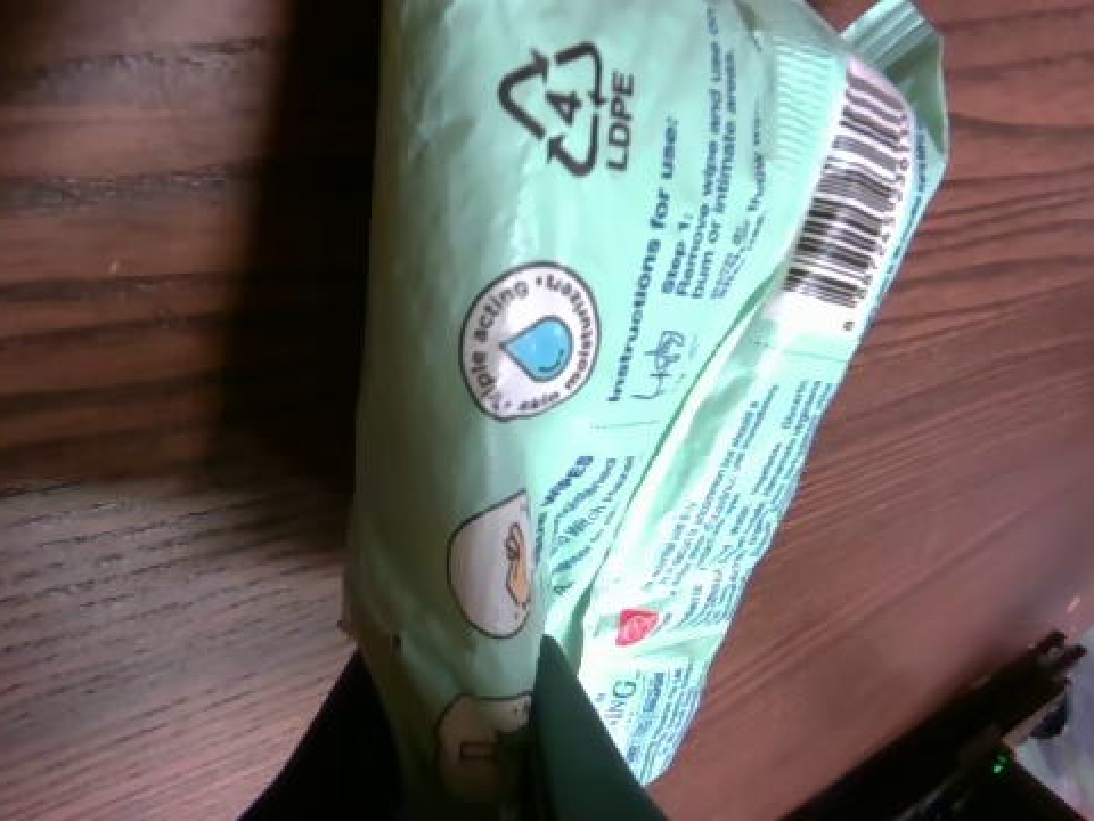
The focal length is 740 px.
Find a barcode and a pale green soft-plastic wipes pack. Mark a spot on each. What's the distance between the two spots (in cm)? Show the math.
Barcode: pixel (846, 236), depth ≈ 7.7 cm
Pale green soft-plastic wipes pack: pixel (664, 158), depth ≈ 5.8 cm
Gap in the image plane ≈ 2.5 cm
Depth gap = 7.7 − 5.8 = 1.9 cm
Total distance = √(gap in the image plane² + depth gap²) = √(2.5² + 1.9²) = 3.1 cm
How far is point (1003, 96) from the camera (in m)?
0.134
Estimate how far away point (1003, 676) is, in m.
0.484
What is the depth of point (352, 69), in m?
0.075
